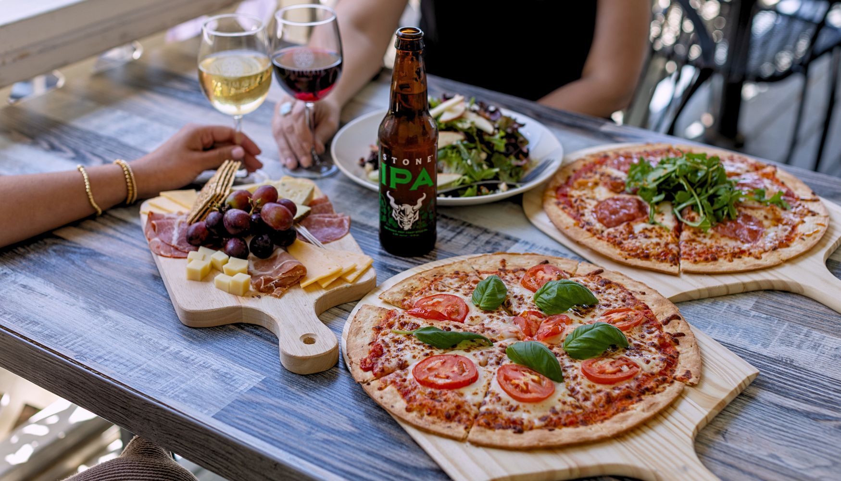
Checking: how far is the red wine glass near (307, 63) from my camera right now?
The distance between the camera and the red wine glass near (307, 63) comes out to 117.5 cm.
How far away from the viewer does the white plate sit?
The photo places the white plate at a depth of 128.9 cm.
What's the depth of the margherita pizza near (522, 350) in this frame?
Seen from the camera, the margherita pizza near (522, 350) lies at a depth of 90.6 cm.
